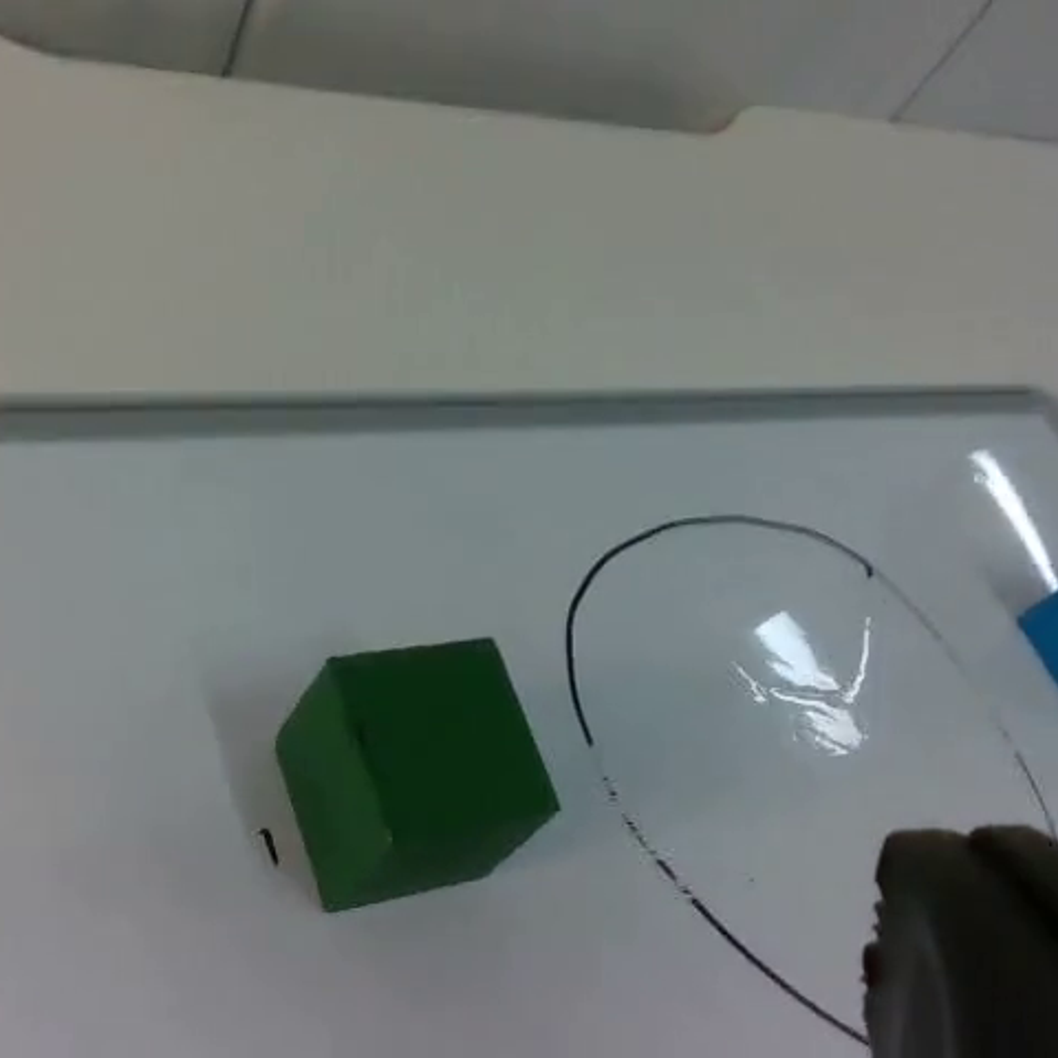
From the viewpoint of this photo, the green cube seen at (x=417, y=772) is 32.8 centimeters away.
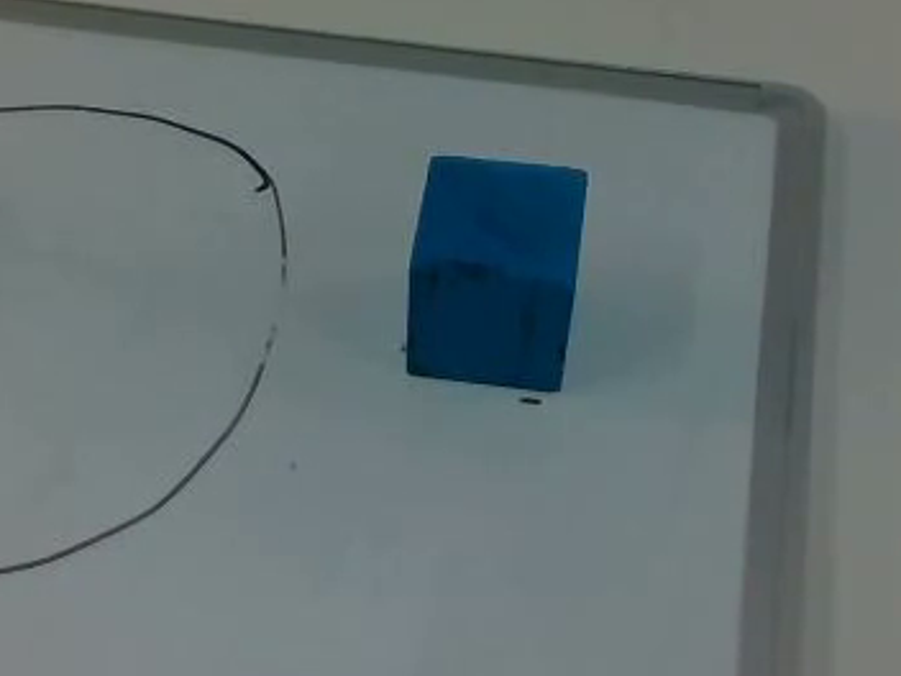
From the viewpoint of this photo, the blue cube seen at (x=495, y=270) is 44.7 centimeters away.
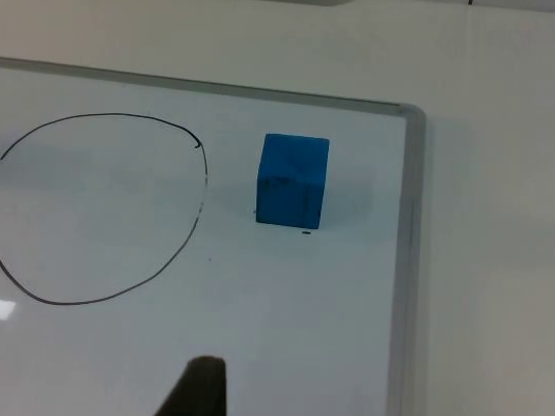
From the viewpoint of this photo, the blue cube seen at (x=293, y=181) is 44.7 centimeters away.
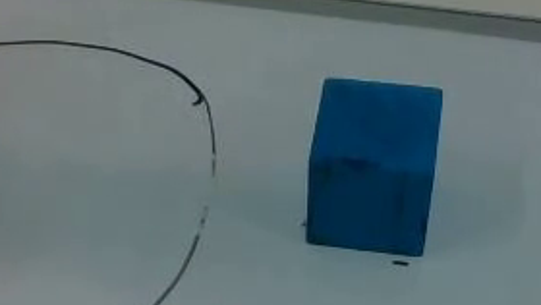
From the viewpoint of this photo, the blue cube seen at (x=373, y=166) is 44.7 centimeters away.
